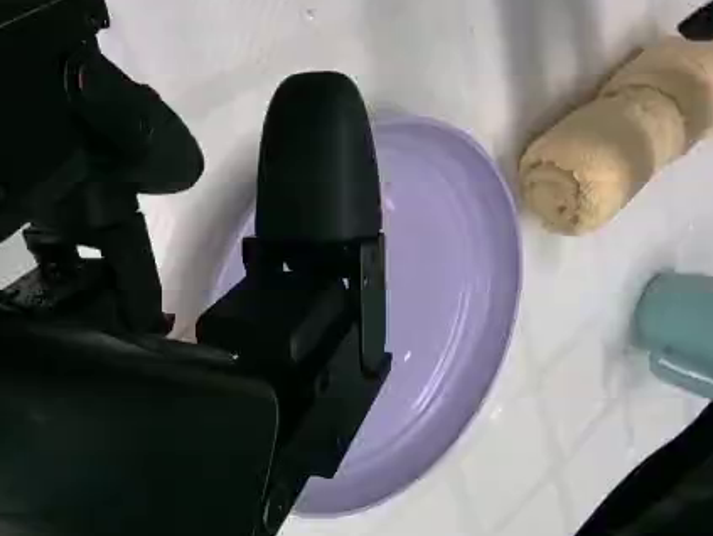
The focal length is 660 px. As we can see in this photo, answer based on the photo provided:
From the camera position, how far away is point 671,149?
41.4 centimetres

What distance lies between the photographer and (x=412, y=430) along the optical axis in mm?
417

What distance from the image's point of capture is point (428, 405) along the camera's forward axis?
42.1 cm

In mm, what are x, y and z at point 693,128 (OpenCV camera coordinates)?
(207, -87, 425)

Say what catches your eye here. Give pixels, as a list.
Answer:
- plate [461, 262]

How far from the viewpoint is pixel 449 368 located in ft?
1.389

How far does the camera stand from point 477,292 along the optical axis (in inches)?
16.41

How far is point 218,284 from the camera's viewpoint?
0.300 meters

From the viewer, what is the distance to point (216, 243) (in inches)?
11.91

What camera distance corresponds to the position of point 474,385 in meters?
0.422
